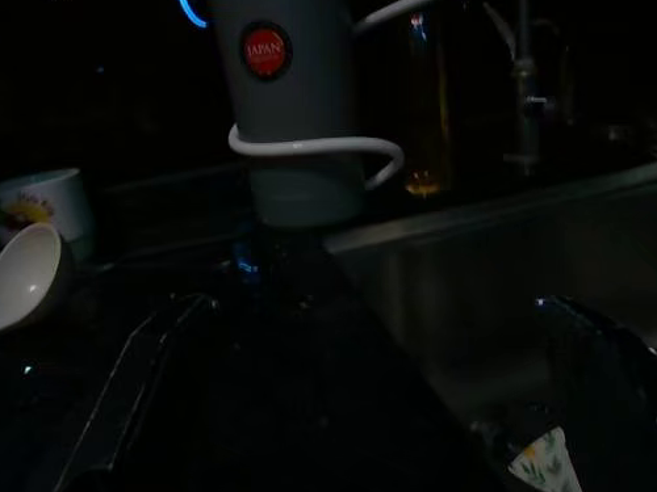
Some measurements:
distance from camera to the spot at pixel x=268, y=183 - 48.6 centimetres
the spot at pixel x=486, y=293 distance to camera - 53.2 centimetres
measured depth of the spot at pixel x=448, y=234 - 51.1 centimetres
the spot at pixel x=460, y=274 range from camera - 52.0 centimetres
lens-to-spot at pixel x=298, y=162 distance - 46.6 centimetres
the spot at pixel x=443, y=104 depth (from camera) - 50.9 centimetres
